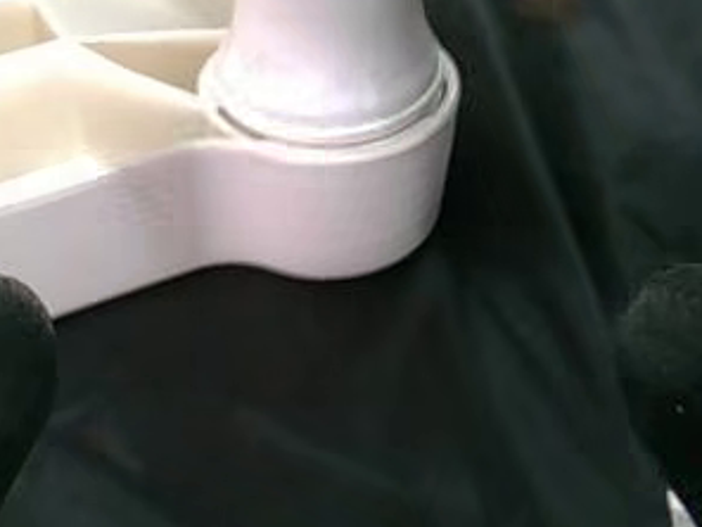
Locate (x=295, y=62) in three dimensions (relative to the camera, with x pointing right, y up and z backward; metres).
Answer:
(-0.010, 0.036, -0.173)

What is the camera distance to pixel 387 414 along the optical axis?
176mm

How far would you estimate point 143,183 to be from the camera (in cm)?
17.6

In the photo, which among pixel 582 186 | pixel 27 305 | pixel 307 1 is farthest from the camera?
pixel 582 186

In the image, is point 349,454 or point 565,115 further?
point 565,115

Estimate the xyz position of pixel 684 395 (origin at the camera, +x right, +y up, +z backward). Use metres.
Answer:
(0.031, -0.012, -0.092)

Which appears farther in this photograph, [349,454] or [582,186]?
[582,186]

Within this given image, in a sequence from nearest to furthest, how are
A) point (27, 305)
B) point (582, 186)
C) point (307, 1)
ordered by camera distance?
point (27, 305) → point (307, 1) → point (582, 186)

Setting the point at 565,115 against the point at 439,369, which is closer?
the point at 439,369

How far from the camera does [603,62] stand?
0.264m

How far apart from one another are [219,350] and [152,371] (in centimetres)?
1.3

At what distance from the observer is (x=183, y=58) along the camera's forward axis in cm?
19.7

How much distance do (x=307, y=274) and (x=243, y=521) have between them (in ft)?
0.187

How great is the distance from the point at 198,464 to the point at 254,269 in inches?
1.88

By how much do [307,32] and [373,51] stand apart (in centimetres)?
1.3

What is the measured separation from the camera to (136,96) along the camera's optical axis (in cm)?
17.4

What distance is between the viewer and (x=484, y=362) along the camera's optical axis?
7.41 inches

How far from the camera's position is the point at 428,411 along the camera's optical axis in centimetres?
17.8

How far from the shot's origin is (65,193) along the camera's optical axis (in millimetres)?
168

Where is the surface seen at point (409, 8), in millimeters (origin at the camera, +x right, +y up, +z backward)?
(10, 46, -177)

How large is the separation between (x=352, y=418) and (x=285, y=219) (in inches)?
1.59

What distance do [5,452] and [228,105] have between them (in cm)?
10.4

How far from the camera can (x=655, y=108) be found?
25.4 centimetres
